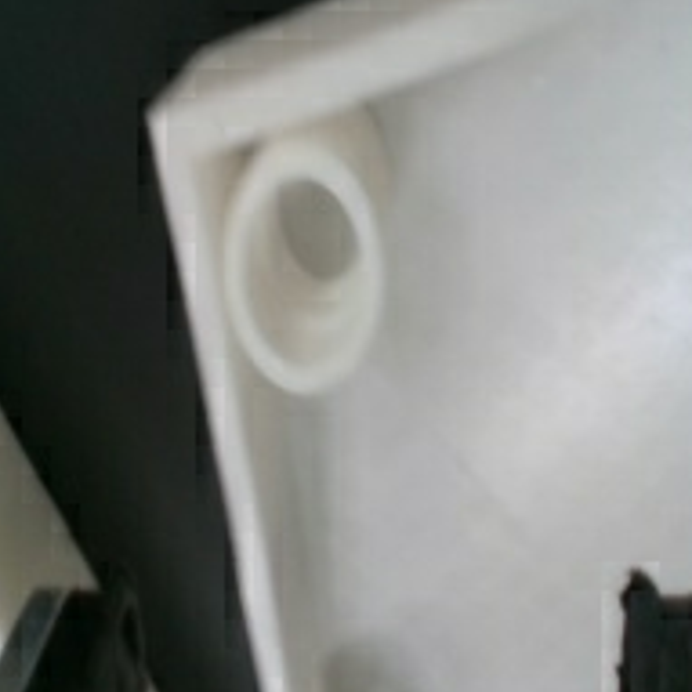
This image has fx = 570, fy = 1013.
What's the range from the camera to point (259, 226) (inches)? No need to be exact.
6 inches
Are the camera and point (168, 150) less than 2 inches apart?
no
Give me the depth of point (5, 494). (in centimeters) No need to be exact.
18 centimeters
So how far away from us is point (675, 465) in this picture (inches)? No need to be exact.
6 inches
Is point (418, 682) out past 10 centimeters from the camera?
yes
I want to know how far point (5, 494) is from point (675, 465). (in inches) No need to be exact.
8 inches
